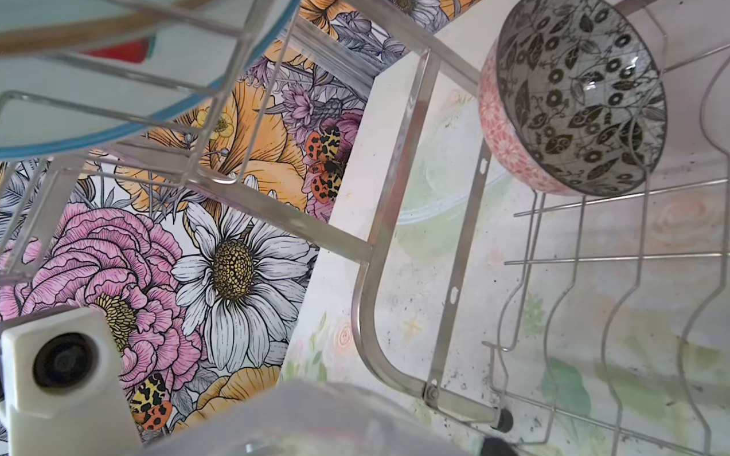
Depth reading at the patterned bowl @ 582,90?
Depth: 28.0 centimetres.
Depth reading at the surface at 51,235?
Depth: 15.9 centimetres.
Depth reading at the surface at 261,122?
Depth: 73.6 centimetres.
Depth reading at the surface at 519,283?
Depth: 33.9 centimetres.
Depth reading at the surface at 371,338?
Depth: 24.9 centimetres.
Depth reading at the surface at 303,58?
Depth: 78.5 centimetres.
